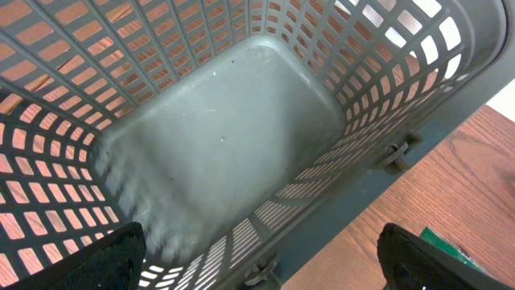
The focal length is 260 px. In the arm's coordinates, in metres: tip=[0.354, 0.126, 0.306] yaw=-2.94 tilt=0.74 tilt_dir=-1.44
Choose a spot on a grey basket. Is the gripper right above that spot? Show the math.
Grey basket: pixel (215, 165)
Where the gripper would land: (246, 226)
Offset right in the picture: about -0.048 m
Offset up in the picture: about 0.087 m
Picture right, in the arm's axes = (cos(yaw), sin(yaw)) = (cos(-2.94), sin(-2.94)) = (-0.980, -0.200)
Picture up, in the arm's axes = (-sin(yaw), cos(yaw)) = (0.200, -0.980)
Move = offset right * picture right + offset up * picture up = -0.048 * (-0.980, -0.200) + 0.087 * (0.200, -0.980) = (0.064, -0.076) m
New position = tip + move = (0.354, 0.126) + (0.064, -0.076) = (0.418, 0.050) m
Length of the move = sqrt(0.064^2 + (-0.076)^2) = 0.099 m
Lined up (within 0.02 m)? 0.099 >= 0.02, so no
